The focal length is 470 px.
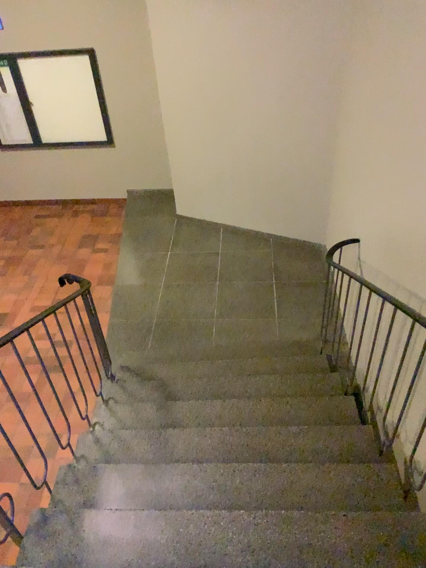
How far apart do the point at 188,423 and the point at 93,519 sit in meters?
0.92

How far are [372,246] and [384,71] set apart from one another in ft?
3.47

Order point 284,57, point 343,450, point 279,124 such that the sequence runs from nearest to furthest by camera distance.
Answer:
point 343,450, point 284,57, point 279,124

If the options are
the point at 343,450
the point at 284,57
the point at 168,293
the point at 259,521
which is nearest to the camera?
the point at 259,521

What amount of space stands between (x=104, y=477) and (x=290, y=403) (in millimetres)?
1243

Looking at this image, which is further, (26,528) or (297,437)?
(297,437)

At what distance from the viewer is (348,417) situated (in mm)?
2775

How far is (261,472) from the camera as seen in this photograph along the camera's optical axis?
7.44 ft

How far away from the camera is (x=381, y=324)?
277cm

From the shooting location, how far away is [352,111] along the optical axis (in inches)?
139

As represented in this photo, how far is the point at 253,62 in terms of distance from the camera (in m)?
4.30

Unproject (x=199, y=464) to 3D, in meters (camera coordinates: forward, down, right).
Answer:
(2.37, 0.94, -0.06)

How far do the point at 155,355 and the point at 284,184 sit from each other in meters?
2.26

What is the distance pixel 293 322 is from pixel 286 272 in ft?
2.58

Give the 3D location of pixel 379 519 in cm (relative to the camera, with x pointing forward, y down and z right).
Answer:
(191, 98, 68)

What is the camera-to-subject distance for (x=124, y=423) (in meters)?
2.83

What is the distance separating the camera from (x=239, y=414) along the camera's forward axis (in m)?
2.88

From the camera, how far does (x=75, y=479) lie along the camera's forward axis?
7.40 ft

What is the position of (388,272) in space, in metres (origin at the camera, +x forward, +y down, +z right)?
(2.78, -0.03, 1.04)

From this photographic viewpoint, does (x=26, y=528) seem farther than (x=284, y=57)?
No

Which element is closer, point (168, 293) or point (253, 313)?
point (253, 313)

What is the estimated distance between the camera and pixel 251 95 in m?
4.49

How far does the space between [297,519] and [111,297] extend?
10.9 feet
